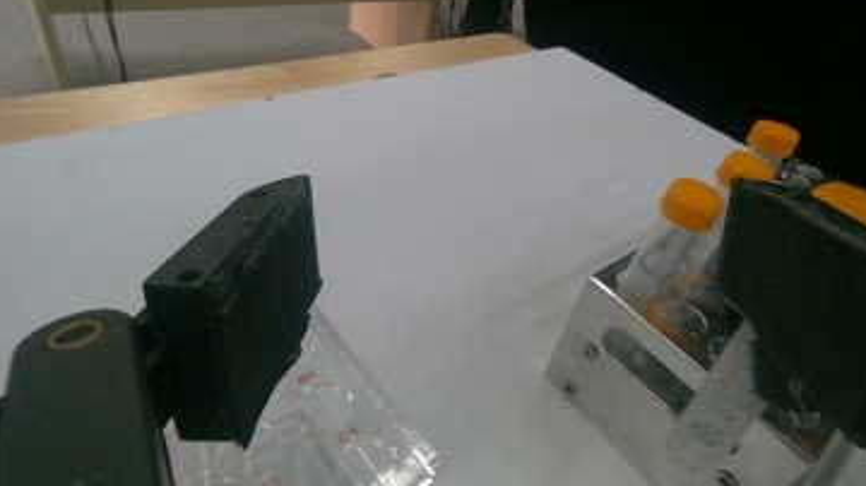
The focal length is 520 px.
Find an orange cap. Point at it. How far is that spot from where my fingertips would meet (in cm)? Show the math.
Where the fingertips would meet: pixel (510, 206), depth ≈ 11.2 cm
Orange cap: pixel (691, 203), depth ≈ 19.3 cm
Ahead = object depth - fingertip depth = 19.3 - 11.2 = 8.1 cm
Right of the fingertips ≈ 7.4 cm
Down from the fingertips ≈ 0.0 cm
Distance = sqrt(ahead^2 + right^2 + down^2) = sqrt(8.1^2 + 7.4^2 + 0.0^2) = 11.0 cm
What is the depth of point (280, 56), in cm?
203.1
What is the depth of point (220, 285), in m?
0.067
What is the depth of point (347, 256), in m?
0.314
